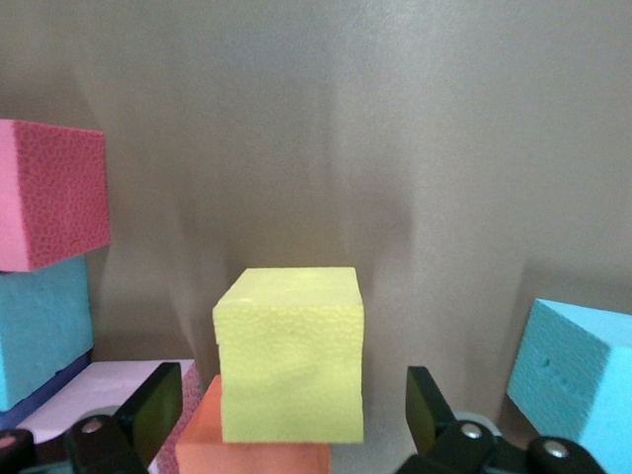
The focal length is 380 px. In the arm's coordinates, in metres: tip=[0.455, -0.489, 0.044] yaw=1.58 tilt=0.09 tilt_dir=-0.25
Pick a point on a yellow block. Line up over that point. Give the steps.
Yellow block: at (288, 323)
Where the gripper would land: (295, 385)
Offset right in the picture ≈ -0.001 m
Offset up in the picture ≈ 0.033 m
Picture right, in the arm's axes = (cos(yaw), sin(yaw)) = (cos(1.58), sin(1.58)) = (-0.009, 1.000)
Picture up, in the arm's axes = (-sin(yaw), cos(yaw)) = (-1.000, -0.009)
Move = offset right × picture right + offset up × picture up = -0.001 × (-0.009, 1.000) + 0.033 × (-1.000, -0.009) = (-0.033, -0.001) m
New position = tip + move = (0.455, -0.489) + (-0.033, -0.001) = (0.422, -0.490) m
Length of the move = √((-0.033)² + (-0.001)²) = 0.033 m
Lined up before moving (within 0.02 m)? 0.033 ≥ 0.02, so no
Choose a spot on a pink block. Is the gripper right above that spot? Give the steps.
Pink block: at (53, 192)
Where the gripper would land: (295, 385)
Offset right in the picture ≈ -0.102 m
Offset up in the picture ≈ 0.085 m
Picture right, in the arm's axes = (cos(yaw), sin(yaw)) = (cos(1.58), sin(1.58)) = (-0.009, 1.000)
Picture up, in the arm's axes = (-sin(yaw), cos(yaw)) = (-1.000, -0.009)
Move = offset right × picture right + offset up × picture up = -0.102 × (-0.009, 1.000) + 0.085 × (-1.000, -0.009) = (-0.084, -0.103) m
New position = tip + move = (0.455, -0.489) + (-0.084, -0.103) = (0.371, -0.592) m
Length of the move = √((-0.084)² + (-0.103)²) = 0.133 m
Lined up (within 0.02 m)? 0.133 ≥ 0.02, so no
